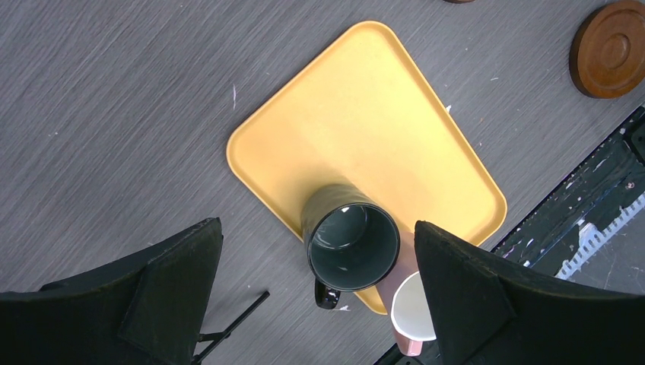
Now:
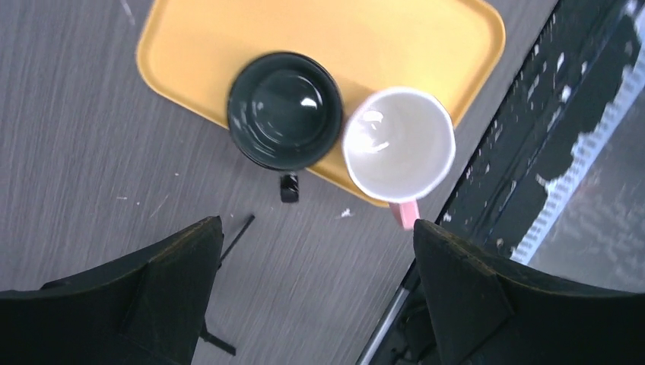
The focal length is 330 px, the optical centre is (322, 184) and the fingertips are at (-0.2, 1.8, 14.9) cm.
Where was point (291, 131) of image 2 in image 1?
[332, 238]
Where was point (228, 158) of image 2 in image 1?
[266, 240]
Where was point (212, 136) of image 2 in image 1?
[260, 218]
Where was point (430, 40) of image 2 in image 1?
[455, 200]
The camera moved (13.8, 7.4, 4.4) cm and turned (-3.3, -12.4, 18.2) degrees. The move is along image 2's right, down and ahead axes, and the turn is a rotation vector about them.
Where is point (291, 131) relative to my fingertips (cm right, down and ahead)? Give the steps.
Match in image 1: (332, 238)
Lens distortion: small
With the camera's turn undone = (332, 238) rotated by (3.3, 12.4, -18.2) degrees = (418, 203)
Shift in x = 418 − 291 = 127 px
Pixels from centre = 418 − 322 = 96 px
Depth = (focal length × move right − pixels from centre × move ahead) ÷ shift = (330 × 13.8 − 96 × 4.4) ÷ 127 = (4554 − 422.4) ÷ 127 = 4131.6 ÷ 127 = 32.5 cm
Right of the camera = (x − centre x) × depth ÷ focal length = (291 − 322) × 32.5 ÷ 330 = -3.1 cm
Down from the camera = (y − centre y) × depth ÷ focal length = (131 − 184) × 32.5 ÷ 330 = -5.2 cm
Offset = (right, down, depth) − fingertips = (-3.1, -5.2, 32.5) − (-0.2, 1.8, 14.9) = (-2.9, -7.0, 17.6) cm
Would the fingertips close on that exact spot? no
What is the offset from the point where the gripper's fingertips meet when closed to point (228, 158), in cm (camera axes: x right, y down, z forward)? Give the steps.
Match in image 1: (266, 240)
Lens distortion: small
With the camera's turn undone = (266, 240) rotated by (3.3, 12.4, -18.2) degrees = (354, 224)
Shift in x = 354 − 228 = 126 px
Pixels from centre = 354 − 322 = 32 px
Depth = (focal length × move right − pixels from centre × move ahead) ÷ shift = (330 × 13.8 − 32 × 4.4) ÷ 126 = (4554 − 140.8) ÷ 126 = 4413.2 ÷ 126 = 35.0 cm
Right of the camera = (x − centre x) × depth ÷ focal length = (228 − 322) × 35.0 ÷ 330 = -10.0 cm
Down from the camera = (y − centre y) × depth ÷ focal length = (158 − 184) × 35.0 ÷ 330 = -2.8 cm
Offset = (right, down, depth) − fingertips = (-10.0, -2.8, 35.0) − (-0.2, 1.8, 14.9) = (-9.8, -4.6, 20.1) cm
Would the fingertips close on that exact spot? no
